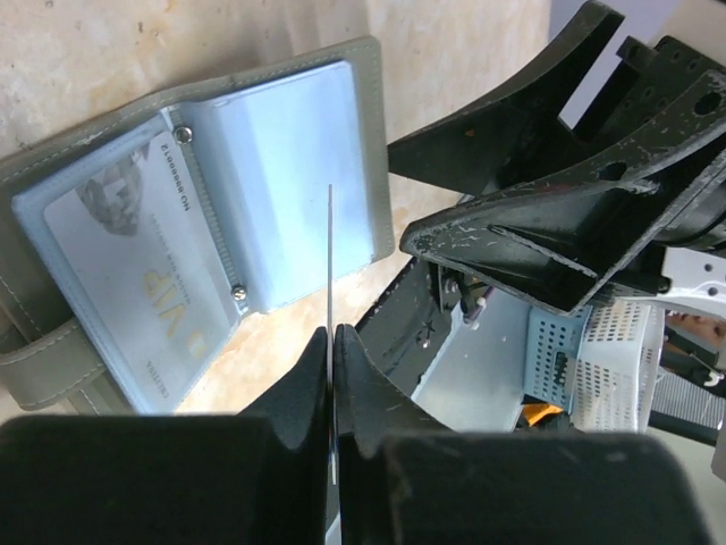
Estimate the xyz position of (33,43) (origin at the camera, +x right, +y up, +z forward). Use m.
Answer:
(-0.090, 0.062, 0.127)

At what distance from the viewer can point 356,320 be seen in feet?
1.06

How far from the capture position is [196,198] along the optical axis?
0.17 metres

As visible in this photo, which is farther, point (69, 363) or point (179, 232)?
point (179, 232)

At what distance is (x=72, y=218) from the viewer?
129 mm

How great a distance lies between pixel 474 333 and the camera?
21.64 inches

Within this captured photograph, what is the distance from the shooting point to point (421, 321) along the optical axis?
15.96 inches

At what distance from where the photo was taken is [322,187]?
200mm

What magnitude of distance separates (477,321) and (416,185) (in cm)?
22.8

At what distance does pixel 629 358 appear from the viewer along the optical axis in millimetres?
721

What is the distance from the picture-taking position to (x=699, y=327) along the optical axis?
3.575 feet

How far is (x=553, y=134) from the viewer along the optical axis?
0.24 meters

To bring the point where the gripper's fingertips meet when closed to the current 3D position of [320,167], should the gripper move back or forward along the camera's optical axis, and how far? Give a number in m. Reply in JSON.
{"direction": "forward", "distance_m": 0.045}

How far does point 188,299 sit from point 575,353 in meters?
0.73

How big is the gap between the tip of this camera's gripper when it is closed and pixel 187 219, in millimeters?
70

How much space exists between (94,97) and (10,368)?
8.3 cm

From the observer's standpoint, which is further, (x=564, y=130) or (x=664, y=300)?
(x=664, y=300)

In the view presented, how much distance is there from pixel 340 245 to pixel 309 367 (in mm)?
116

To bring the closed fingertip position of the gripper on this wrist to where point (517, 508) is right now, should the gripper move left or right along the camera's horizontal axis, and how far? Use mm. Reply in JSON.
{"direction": "right", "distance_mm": 18}

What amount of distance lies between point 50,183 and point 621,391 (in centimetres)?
81.5

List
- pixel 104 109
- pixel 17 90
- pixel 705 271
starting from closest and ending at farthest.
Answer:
pixel 17 90, pixel 104 109, pixel 705 271

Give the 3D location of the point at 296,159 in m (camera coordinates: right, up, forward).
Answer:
(-0.026, 0.043, 0.186)

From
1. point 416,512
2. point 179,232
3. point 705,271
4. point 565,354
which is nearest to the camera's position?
point 416,512

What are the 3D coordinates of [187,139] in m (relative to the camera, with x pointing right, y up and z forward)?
(-0.061, 0.046, 0.165)

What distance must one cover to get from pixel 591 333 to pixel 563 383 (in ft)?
0.37

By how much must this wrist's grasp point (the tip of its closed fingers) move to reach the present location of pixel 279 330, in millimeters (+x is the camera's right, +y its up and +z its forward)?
(-35, -11, 104)

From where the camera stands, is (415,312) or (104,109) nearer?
(104,109)
